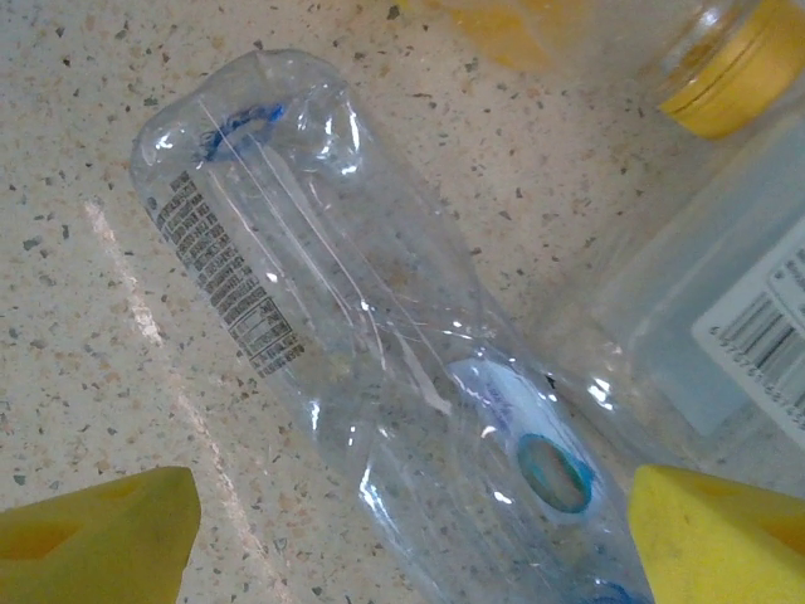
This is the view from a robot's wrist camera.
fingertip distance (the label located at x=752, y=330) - 7.6 cm
